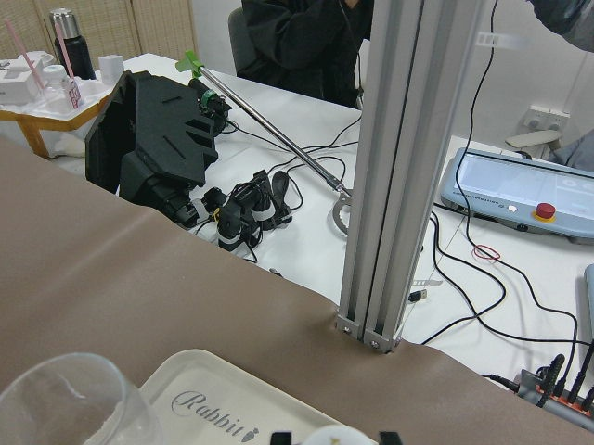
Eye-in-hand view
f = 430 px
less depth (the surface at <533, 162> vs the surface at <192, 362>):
the surface at <192, 362>
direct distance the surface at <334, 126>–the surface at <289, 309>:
68.1 cm
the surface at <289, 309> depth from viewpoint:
49.5 cm
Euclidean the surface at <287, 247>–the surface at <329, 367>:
31.7 cm
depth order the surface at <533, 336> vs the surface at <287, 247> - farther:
the surface at <287, 247>
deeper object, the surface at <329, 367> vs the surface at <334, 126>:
the surface at <334, 126>
